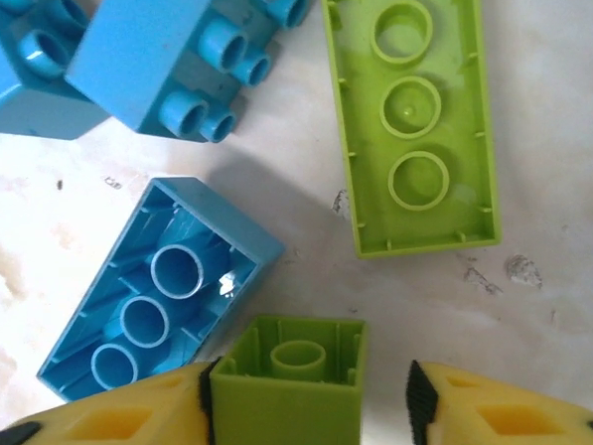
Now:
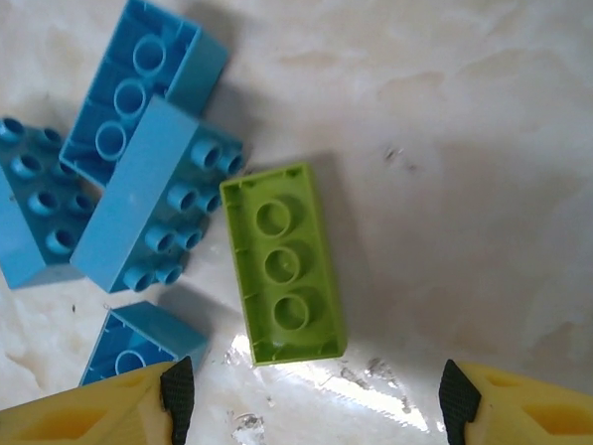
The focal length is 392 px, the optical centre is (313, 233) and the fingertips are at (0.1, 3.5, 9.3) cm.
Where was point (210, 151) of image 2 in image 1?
out of view
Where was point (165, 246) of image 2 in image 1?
[230, 62]
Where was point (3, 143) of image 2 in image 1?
out of view
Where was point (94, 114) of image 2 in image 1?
out of view
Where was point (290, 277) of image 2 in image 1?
[419, 128]
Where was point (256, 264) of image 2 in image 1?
[365, 107]
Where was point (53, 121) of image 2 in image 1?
out of view
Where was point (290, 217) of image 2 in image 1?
[431, 30]
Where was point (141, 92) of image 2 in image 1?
out of view
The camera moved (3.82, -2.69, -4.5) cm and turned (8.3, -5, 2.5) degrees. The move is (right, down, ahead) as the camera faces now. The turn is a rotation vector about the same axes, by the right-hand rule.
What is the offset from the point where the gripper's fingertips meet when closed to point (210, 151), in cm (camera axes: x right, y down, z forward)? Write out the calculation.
In image 1: out of view, so can't triangulate
Depth by eye ≈ 12.6 cm
Right of the camera = (x - centre x) * depth / focal length = (210 - 313) * 12.6 / 392 = -3.3 cm
Down from the camera = (y - centre y) * depth / focal length = (151 - 233) * 12.6 / 392 = -2.6 cm
From the fingertips = (right, down, depth) - fingertips = (-3.3, -2.6, 12.6) - (0.1, 3.5, 9.3) = (-3.4, -6.1, 3.3) cm
Would the fingertips close on that exact spot? no
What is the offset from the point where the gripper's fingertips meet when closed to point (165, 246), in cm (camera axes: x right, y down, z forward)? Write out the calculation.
In image 1: (230, 62)
Lens distortion: small
With the camera's turn undone = (230, 62) rotated by (-8.3, 5, -2.5) degrees = (263, 131)
Shift in y = 131 - 246 = -115 px
Pixels from centre = 131 - 233 = -102 px
Depth = (focal length * move down - pixels from centre * move ahead) / shift = (392 * (-2.69) - (-102) * (-4.5)) / (-115) = (-1054.48 - 459) / (-115) = -1513.48 / (-115) = 13.2 cm
Right of the camera = (x - centre x) * depth / focal length = (165 - 313) * 13.2 / 392 = -5.0 cm
Down from the camera = (y - centre y) * depth / focal length = (246 - 233) * 13.2 / 392 = 0.4 cm
From the fingertips = (right, down, depth) - fingertips = (-5.0, 0.4, 13.2) - (0.1, 3.5, 9.3) = (-5.1, -3.1, 3.9) cm
Would the fingertips close on that exact spot? no
